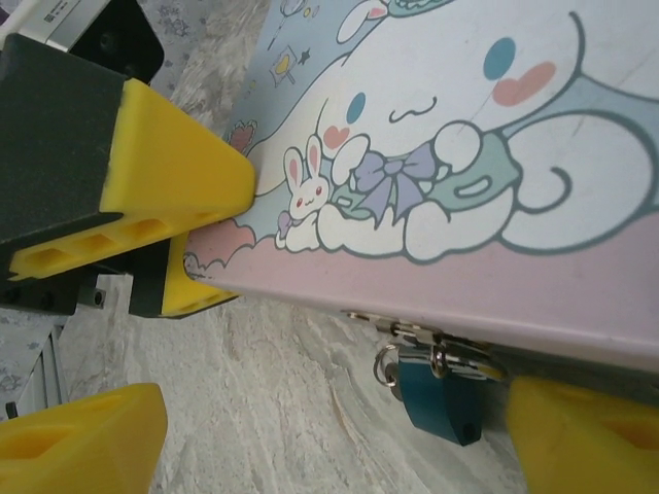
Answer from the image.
**Pick the nearer of the point at (344, 100) and the point at (215, 250).
A. the point at (215, 250) B. the point at (344, 100)**
B.

**I need to know which is nearer the camera, the point at (324, 394) or the point at (457, 198).
A. the point at (324, 394) B. the point at (457, 198)**
B.

**what is distance of the point at (274, 202) to the camera
A. 6.5cm B. 10.3cm C. 4.1cm D. 2.6cm**
B.

**Give me the range from the camera to the point at (273, 149).
A. 11.4cm B. 7.7cm C. 16.8cm**
A.

**Could you estimate how far the point at (297, 164) is from the camera?
A. 10.1cm B. 5.7cm**
A.

**distance the point at (215, 250) and the point at (274, 202)
A. 1.3cm B. 2.7cm**
B.

